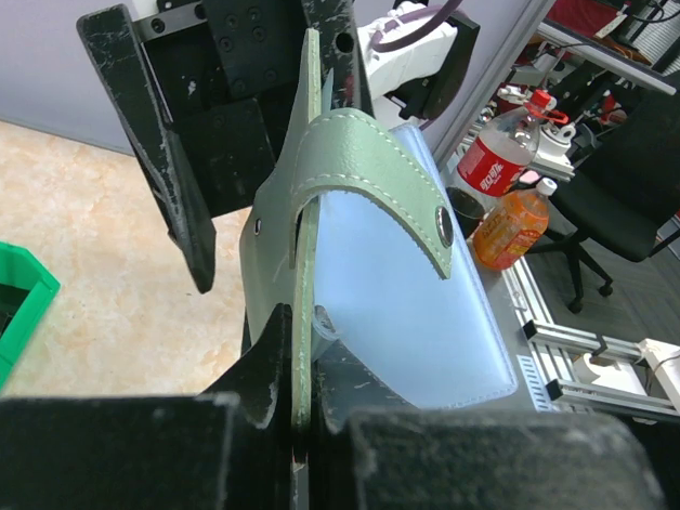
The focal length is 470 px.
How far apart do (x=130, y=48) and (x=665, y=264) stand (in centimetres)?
399.2

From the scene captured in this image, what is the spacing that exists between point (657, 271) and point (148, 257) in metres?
3.558

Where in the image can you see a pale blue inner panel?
[399,309]

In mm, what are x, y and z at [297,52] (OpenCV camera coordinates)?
(-19, -90, 205)

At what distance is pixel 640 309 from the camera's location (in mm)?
2847

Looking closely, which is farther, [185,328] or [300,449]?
[185,328]

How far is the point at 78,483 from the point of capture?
0.029m

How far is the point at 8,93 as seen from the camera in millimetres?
783

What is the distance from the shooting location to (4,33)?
0.713 meters

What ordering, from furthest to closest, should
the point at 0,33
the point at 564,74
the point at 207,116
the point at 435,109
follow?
the point at 564,74 → the point at 0,33 → the point at 435,109 → the point at 207,116

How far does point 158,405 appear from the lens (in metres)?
0.034

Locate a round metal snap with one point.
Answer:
[444,222]

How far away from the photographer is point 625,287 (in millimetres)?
2959

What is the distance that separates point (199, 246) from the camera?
17.1 centimetres

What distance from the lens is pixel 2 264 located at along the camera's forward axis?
523mm

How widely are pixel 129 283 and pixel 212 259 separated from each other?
0.510 meters

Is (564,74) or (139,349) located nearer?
(139,349)

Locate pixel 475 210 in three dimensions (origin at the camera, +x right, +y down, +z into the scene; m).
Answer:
(0.270, -0.089, 0.962)

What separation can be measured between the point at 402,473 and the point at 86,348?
0.616m
